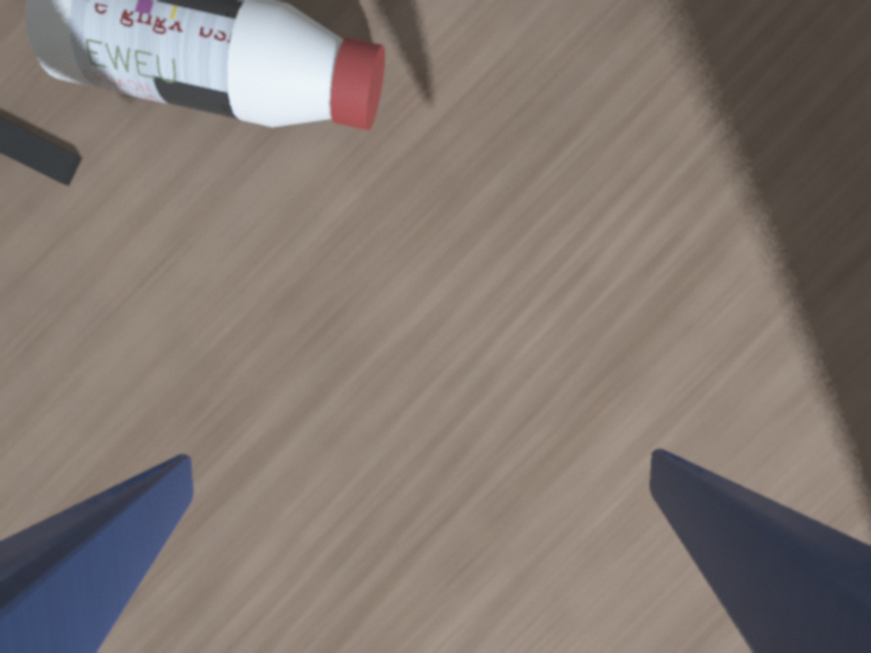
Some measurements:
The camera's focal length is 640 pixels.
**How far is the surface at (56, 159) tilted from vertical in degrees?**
About 90 deg

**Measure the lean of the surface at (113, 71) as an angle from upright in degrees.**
About 34 deg

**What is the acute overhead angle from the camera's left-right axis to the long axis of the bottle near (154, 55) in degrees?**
About 13 deg

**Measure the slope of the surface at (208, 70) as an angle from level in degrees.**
About 33 deg

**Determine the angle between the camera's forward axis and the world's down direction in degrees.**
About 2 deg

